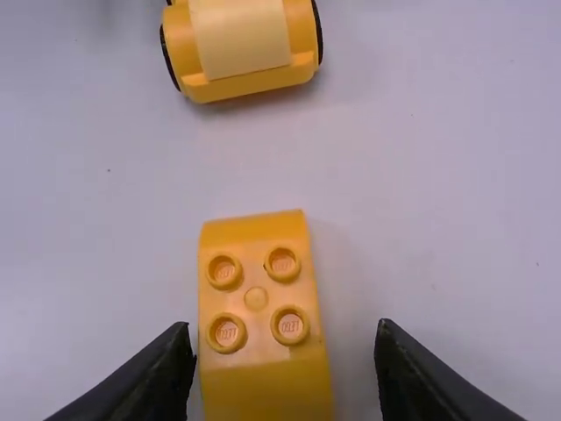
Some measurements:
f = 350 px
the yellow block at [264, 366] lateral displacement: left by 0.5 cm
distance camera to the yellow block at [264, 366]: 8.3 cm
